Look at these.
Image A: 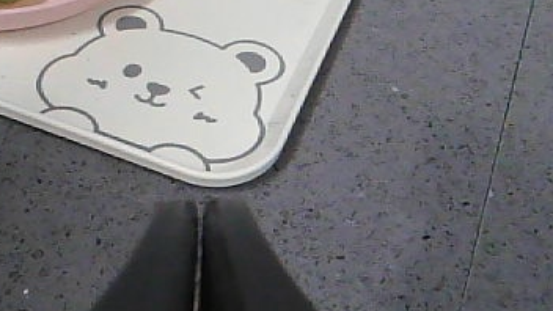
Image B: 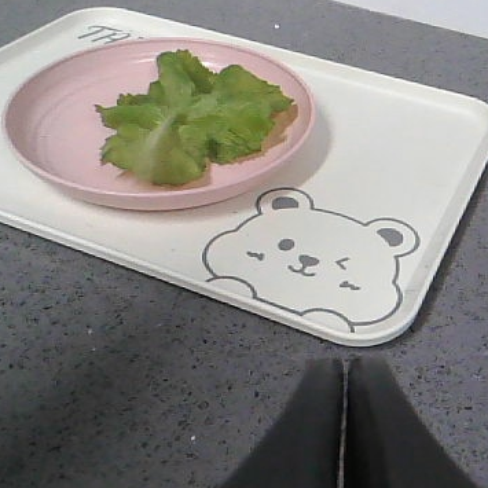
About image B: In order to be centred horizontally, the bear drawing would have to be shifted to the left.
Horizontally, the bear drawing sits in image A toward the left.
